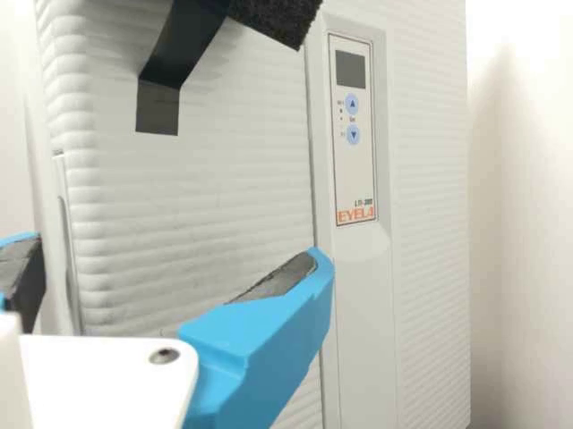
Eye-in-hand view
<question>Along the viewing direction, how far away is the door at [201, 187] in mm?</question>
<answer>About 170 millimeters.</answer>
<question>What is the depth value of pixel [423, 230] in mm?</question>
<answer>The depth is 260 millimeters.</answer>
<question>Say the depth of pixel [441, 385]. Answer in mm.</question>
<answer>Approximately 283 millimeters.</answer>
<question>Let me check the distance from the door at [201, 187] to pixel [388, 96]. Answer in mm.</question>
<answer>It comes to 128 millimeters.</answer>
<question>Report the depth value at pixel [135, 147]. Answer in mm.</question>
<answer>The camera is 155 millimeters from pixel [135, 147].</answer>
